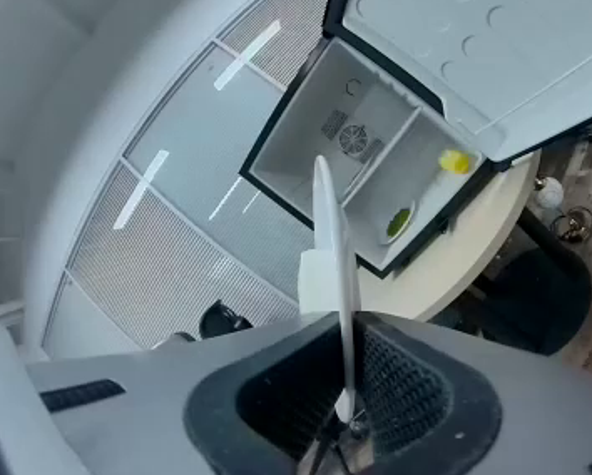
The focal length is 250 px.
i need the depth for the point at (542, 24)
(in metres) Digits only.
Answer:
0.140
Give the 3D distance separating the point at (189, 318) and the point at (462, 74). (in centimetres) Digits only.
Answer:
206.8
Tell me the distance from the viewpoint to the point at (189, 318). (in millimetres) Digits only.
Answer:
1858
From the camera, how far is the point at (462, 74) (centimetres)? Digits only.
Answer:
28.7
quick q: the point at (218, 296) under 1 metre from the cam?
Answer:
no
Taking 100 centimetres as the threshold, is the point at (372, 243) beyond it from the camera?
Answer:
no
